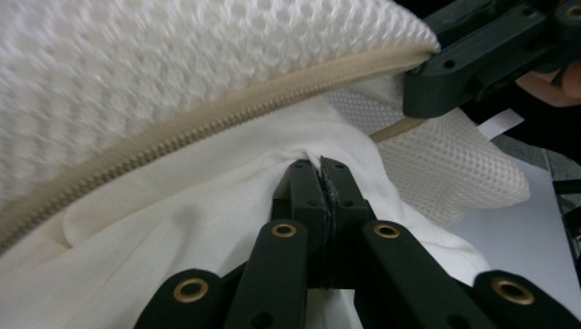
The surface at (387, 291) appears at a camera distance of 5.6 cm.
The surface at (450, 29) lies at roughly 10.6 cm from the camera.
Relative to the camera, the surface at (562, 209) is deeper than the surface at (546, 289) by 5.1 cm.
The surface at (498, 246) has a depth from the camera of 21.6 cm.
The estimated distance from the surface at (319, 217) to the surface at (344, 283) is 2.0 cm.
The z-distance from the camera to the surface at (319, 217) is 7.8 cm.
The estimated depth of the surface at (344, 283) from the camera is 8.1 cm.
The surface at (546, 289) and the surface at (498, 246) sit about 3.7 cm from each other.
